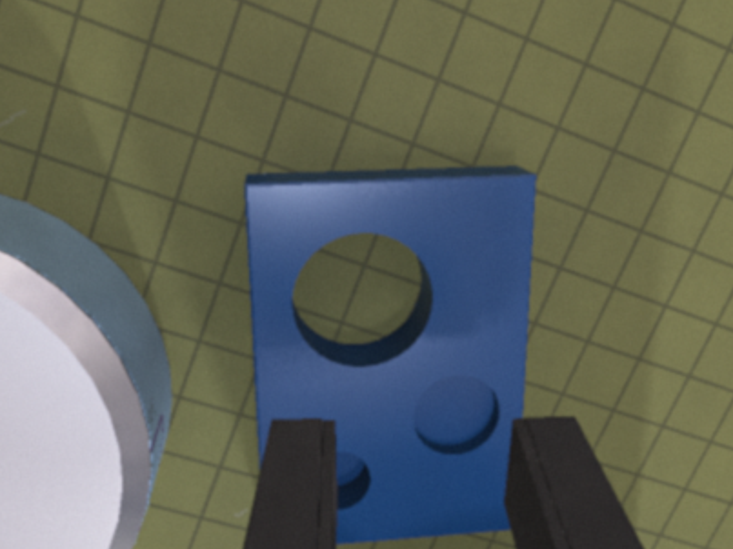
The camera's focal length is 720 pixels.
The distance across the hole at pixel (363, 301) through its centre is 2.8 cm.
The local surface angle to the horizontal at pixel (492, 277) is 0 deg.
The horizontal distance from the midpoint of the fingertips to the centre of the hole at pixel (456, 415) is 2.1 cm.
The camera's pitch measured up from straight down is 19 deg.
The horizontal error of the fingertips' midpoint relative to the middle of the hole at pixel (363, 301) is 1.2 cm.
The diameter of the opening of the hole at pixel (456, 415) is 1.8 cm.
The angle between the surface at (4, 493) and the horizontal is 0 deg.
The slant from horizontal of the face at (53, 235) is 90 deg.
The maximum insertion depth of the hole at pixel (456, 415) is 0.4 cm.
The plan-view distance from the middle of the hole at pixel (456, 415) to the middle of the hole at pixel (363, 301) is 3.2 cm.
